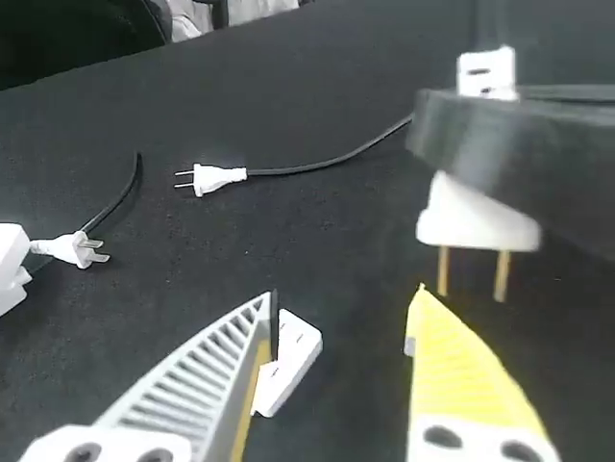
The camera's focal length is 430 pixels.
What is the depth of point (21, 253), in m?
0.241
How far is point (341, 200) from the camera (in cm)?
29.2
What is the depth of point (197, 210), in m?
0.280
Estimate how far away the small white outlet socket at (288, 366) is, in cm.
19.4
